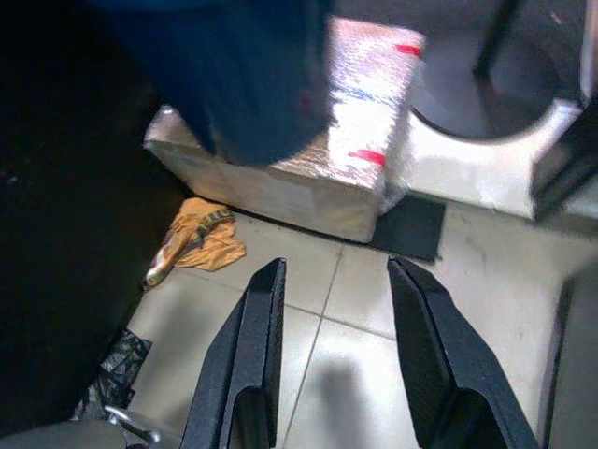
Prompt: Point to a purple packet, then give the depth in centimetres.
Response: Not in view.

Prompt: Camera-to-point [240, 261] range?
Response: 79 cm.

Prompt: What's the camera depth reading for point [393, 188]?
Response: 70 cm.

